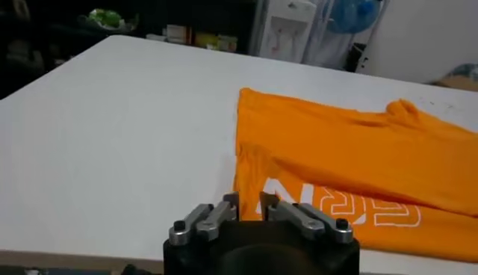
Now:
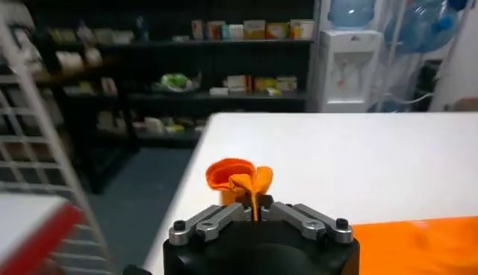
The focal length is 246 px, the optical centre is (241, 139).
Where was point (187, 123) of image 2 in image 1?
hidden
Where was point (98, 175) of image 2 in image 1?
hidden
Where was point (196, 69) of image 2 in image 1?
[134, 12]
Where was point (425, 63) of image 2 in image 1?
[353, 46]
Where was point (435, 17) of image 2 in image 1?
[361, 0]
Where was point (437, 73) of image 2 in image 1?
[361, 57]
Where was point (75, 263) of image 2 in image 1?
out of view
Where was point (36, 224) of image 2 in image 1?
out of view
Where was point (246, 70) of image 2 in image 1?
[188, 22]
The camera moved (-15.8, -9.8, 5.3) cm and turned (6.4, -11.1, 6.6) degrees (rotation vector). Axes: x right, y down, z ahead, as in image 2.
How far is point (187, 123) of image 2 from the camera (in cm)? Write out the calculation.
Same point in image 1: hidden, so can't triangulate
Estimated depth ≈ 206.6 cm
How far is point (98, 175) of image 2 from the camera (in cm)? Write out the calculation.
Same point in image 1: hidden, so can't triangulate
Estimated depth ≈ 161.3 cm
